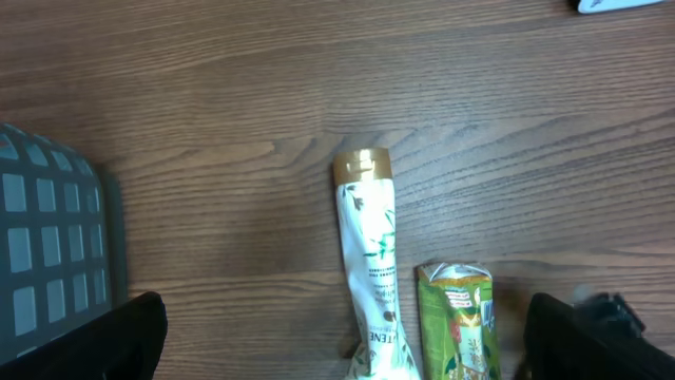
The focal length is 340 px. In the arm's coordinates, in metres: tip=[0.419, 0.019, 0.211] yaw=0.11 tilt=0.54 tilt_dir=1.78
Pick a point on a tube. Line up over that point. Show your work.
Tube: at (371, 263)
Spot straight below the gripper: (352, 253)
Offset right in the picture ≈ 0.015 m
Offset up in the picture ≈ -0.007 m
Picture right, in the arm's axes = (cos(yaw), sin(yaw)) = (cos(0.11), sin(0.11)) = (0.994, 0.110)
Picture up, in the arm's axes = (-sin(yaw), cos(yaw)) = (-0.110, 0.994)
Move = offset right × picture right + offset up × picture up = 0.015 × (0.994, 0.110) + (-0.007) × (-0.110, 0.994) = (0.016, -0.005) m
New position = tip + move = (0.419, 0.019) + (0.016, -0.005) = (0.435, 0.014) m
Distance to move = √(0.016² + (-0.005)²) = 0.017 m
Lined up before the move (within 0.02 m)? 0.017 < 0.02, so yes
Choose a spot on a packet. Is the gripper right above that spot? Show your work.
Packet: at (455, 323)
Spot straight below the gripper: (352, 253)
Offset right in the picture ≈ 0.080 m
Offset up in the picture ≈ -0.053 m
Picture right, in the arm's axes = (cos(yaw), sin(yaw)) = (cos(0.11), sin(0.11)) = (0.994, 0.110)
Picture up, in the arm's axes = (-sin(yaw), cos(yaw)) = (-0.110, 0.994)
Move = offset right × picture right + offset up × picture up = 0.080 × (0.994, 0.110) + (-0.053) × (-0.110, 0.994) = (0.085, -0.044) m
New position = tip + move = (0.419, 0.019) + (0.085, -0.044) = (0.504, -0.025) m
Distance to move = √(0.085² + (-0.044)²) = 0.096 m
Lined up (within 0.02 m)? 0.096 ≥ 0.02, so no
